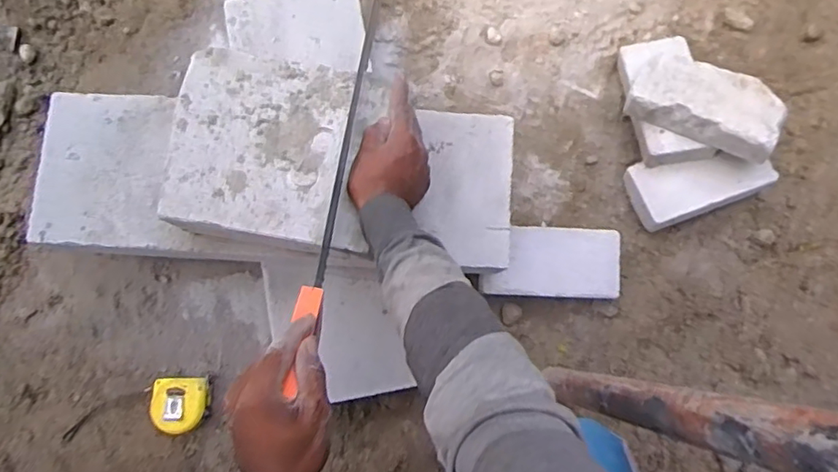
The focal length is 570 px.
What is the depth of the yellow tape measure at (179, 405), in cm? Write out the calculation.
Endpoints: (148, 405), (210, 405)
Actual size ≈ 8.6 cm
Apparent size = 210 - 148 = 62 px
Distance from the camera = focal length × actual size / apparent size = 570 × 8.6 / 62 = 79.1 cm
